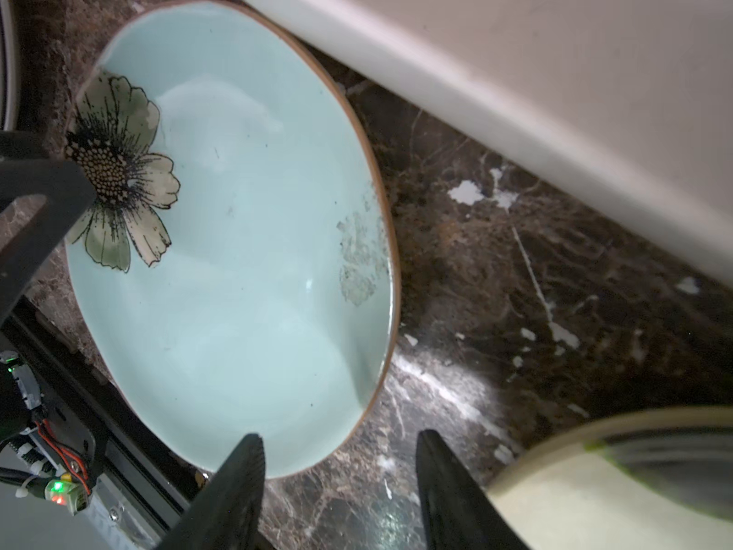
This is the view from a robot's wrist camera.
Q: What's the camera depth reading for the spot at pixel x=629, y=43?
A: about 9.1 cm
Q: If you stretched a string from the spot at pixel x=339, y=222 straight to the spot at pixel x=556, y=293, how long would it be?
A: about 7.8 cm
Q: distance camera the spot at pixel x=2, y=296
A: about 9.8 cm
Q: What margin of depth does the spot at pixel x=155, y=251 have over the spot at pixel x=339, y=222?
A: about 4.1 cm
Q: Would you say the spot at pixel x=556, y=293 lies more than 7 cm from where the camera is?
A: yes
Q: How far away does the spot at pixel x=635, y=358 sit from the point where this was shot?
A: about 10.6 cm
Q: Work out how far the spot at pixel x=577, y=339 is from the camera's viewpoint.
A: about 11.0 cm
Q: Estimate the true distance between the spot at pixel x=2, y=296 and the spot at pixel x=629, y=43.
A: about 21.2 cm
